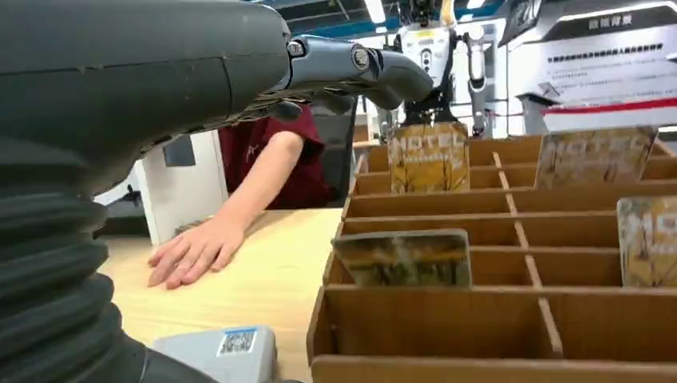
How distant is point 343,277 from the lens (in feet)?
0.627

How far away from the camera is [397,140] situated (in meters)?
0.240

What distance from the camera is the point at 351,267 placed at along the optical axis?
0.527ft

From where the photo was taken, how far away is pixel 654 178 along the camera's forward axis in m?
0.211

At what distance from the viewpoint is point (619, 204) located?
0.514 feet
